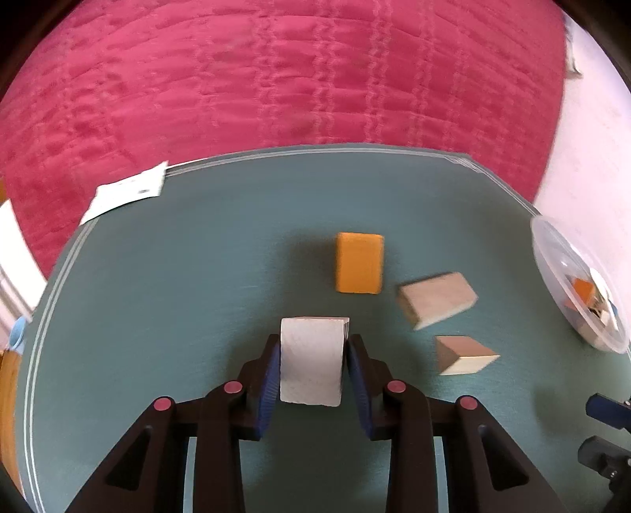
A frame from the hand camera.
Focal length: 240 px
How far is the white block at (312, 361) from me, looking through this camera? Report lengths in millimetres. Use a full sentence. Measured from the camera, the white block at (312, 361) is 109 millimetres away.
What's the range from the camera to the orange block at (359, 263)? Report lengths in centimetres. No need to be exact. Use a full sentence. Along the camera's viewing axis, the orange block at (359, 263) is 17 centimetres out.
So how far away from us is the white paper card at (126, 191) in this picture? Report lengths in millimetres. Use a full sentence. The white paper card at (126, 191) appears at a camera distance of 268 millimetres.
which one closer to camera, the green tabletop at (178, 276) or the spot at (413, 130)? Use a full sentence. Measured from the camera, the closer of the green tabletop at (178, 276) and the spot at (413, 130) is the green tabletop at (178, 276).
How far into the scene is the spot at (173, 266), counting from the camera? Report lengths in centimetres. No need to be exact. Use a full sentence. The camera is separated from the spot at (173, 266) by 18 centimetres.
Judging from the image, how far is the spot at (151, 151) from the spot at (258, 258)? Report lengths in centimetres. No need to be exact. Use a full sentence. Measured point to point, the spot at (151, 151) and the spot at (258, 258) are 35 centimetres apart.
